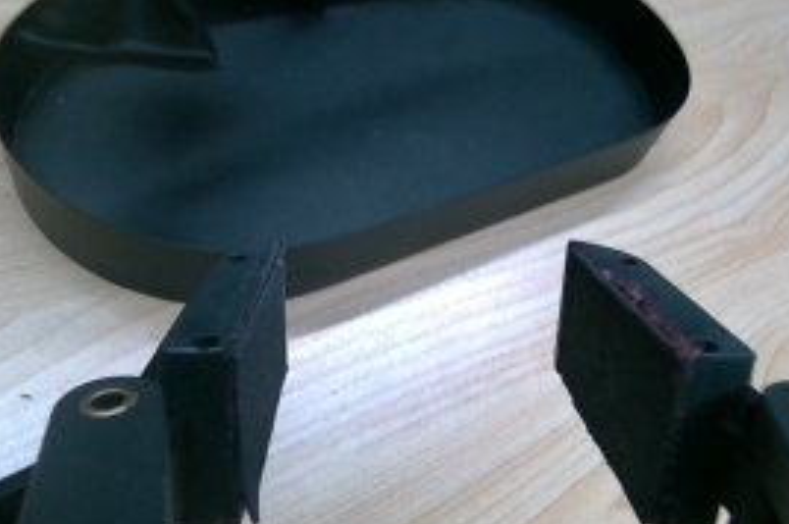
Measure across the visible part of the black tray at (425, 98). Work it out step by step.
True size ≈ 29.0 cm
Edges: (11, 155), (685, 65)
Size in the image = sqrt((685 - 11)^2 + (155 - 65)^2) = 680 px
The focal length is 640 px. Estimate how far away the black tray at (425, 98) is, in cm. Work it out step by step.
Depth = focal length * true size / size in the image = 640 * 29.0 / 680 = 27.3 cm
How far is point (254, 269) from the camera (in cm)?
9.2
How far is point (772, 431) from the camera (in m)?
0.063
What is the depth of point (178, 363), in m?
0.071
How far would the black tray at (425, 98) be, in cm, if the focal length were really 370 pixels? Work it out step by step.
Depth = focal length * true size / size in the image = 370 * 29.0 / 680 = 15.8 cm
